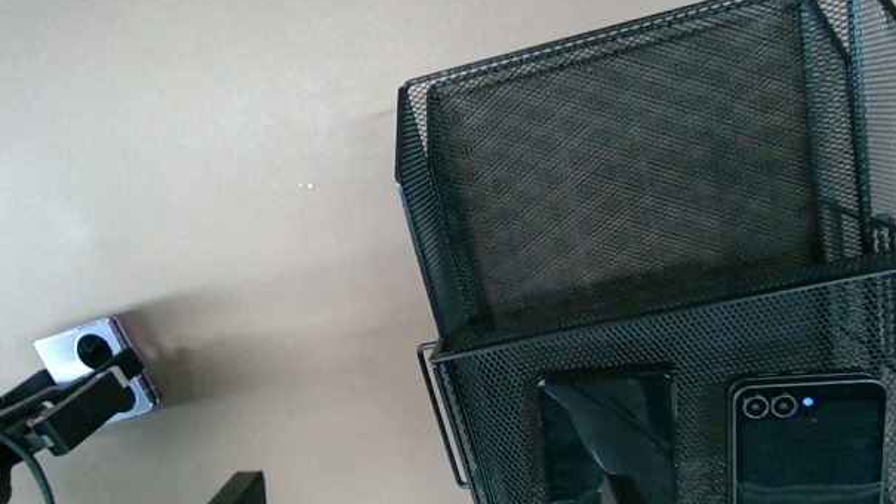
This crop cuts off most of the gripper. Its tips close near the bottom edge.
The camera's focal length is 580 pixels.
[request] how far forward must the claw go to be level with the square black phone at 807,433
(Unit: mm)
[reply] 115 mm
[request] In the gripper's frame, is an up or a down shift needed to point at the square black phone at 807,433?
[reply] Down
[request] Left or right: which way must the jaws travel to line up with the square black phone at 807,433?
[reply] Right
